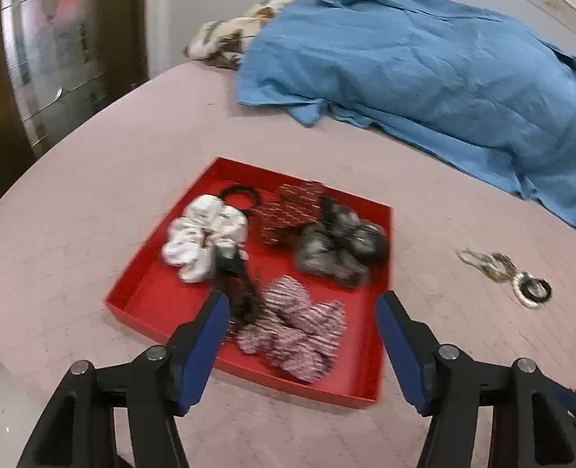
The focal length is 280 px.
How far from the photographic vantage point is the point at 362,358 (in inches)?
9.18

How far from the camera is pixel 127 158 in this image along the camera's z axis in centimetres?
39.2

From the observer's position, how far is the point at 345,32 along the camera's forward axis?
0.535 metres

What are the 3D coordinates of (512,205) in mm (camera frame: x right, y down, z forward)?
(461, -55, 443)

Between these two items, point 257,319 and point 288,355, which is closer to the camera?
point 288,355

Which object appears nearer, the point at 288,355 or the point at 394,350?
the point at 394,350

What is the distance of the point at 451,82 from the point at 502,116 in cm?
13.9

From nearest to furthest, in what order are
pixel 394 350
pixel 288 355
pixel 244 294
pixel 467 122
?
pixel 394 350 → pixel 288 355 → pixel 244 294 → pixel 467 122

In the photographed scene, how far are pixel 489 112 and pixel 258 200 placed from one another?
51.6 centimetres

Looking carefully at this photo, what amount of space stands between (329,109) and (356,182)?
0.245 metres

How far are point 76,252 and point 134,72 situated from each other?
973 millimetres

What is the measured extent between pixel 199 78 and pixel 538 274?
0.836m

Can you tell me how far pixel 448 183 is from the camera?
453mm

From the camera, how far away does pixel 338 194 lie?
1.114 feet

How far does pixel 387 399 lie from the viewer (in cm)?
20.9

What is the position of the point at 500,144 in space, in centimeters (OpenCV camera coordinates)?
(47.2, -19.5, 47.3)

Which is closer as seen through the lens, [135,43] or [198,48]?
[198,48]

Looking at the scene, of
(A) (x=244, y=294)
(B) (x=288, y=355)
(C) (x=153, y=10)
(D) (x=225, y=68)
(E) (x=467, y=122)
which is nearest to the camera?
(B) (x=288, y=355)

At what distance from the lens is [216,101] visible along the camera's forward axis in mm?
540

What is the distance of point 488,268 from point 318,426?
30.8cm

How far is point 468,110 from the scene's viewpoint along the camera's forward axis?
461 millimetres

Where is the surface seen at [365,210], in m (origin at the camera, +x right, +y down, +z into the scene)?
(0.096, -0.029, 0.342)

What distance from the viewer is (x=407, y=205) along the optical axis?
39.3 cm
